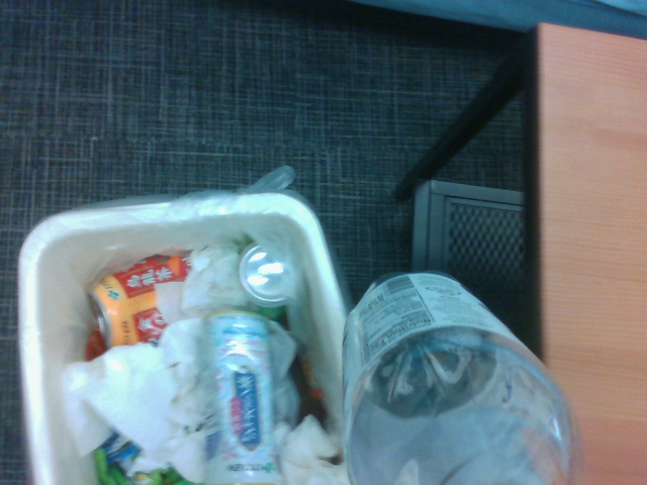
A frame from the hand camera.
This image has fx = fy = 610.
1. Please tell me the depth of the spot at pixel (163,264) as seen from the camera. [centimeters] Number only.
59.7
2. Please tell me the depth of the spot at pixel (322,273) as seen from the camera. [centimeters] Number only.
49.0
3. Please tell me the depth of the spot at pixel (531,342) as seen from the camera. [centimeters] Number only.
39.9
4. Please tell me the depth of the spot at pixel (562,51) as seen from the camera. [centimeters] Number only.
42.1
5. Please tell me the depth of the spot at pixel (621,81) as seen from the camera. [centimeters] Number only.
42.4
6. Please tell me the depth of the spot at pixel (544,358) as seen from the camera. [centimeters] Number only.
39.4
